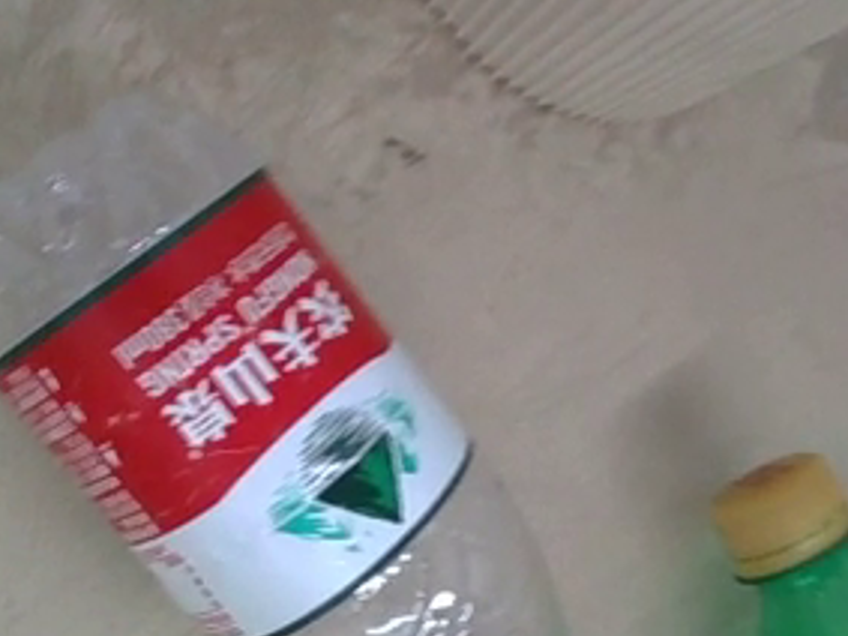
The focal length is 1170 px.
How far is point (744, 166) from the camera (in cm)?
33.1
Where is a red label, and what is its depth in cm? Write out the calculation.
Location: (178, 373)
Endpoints: (64, 464), (331, 264)
Size in the image = sqrt((331 - 64)^2 + (464 - 264)^2) = 334 px
Physical size: about 5.6 cm
Distance from the camera = focal length * physical size / size in the image = 1170 * 5.6 / 334 = 19.6 cm
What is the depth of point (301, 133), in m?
0.278
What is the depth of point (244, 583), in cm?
19.4
